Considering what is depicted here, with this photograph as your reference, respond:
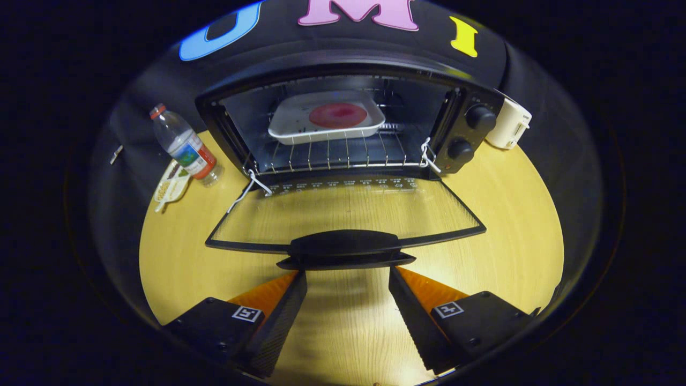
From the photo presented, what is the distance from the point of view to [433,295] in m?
0.080

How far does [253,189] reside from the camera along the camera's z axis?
0.220 meters

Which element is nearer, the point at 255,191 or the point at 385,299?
the point at 385,299

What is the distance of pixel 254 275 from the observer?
169 millimetres

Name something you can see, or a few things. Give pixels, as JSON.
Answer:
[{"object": "round wooden table", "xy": [514, 225]}, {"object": "black door handle", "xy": [345, 247]}, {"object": "black toaster oven", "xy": [343, 123]}, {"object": "clear plastic bottle", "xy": [185, 146]}]

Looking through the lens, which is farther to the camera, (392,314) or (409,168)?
(409,168)

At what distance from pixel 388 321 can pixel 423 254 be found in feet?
0.350

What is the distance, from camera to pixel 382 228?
202 millimetres

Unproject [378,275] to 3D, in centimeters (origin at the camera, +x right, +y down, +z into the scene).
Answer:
(3.4, 10.3, 17.3)

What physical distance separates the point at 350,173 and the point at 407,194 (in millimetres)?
82

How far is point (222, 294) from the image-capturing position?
147mm

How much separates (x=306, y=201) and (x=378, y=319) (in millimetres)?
192

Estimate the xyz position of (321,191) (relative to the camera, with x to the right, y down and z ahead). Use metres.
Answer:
(-0.034, -0.005, 0.221)

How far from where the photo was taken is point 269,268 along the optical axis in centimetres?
17.5

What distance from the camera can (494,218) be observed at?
0.676 ft

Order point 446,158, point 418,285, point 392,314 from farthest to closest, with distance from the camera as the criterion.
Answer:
point 446,158 → point 392,314 → point 418,285

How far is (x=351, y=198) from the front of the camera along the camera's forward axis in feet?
0.716

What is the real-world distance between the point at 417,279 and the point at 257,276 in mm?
181
